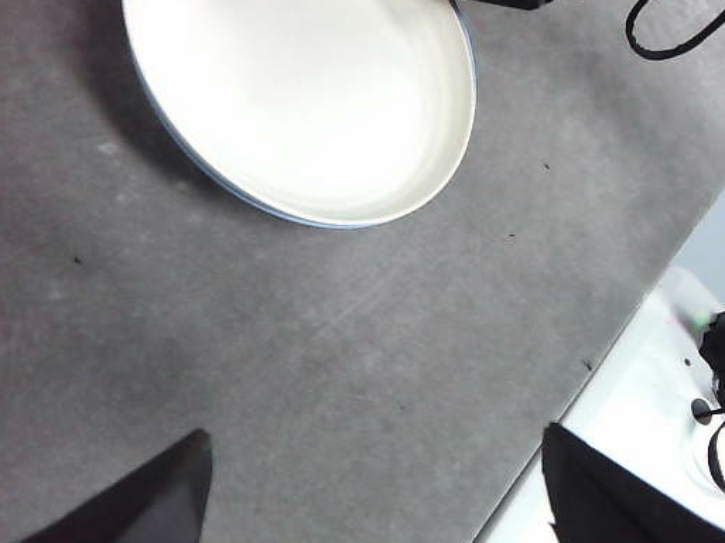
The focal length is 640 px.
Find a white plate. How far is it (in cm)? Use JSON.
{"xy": [314, 81], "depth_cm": 40.6}
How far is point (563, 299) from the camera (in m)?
0.467
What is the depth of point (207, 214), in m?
0.365
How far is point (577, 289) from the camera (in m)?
0.478
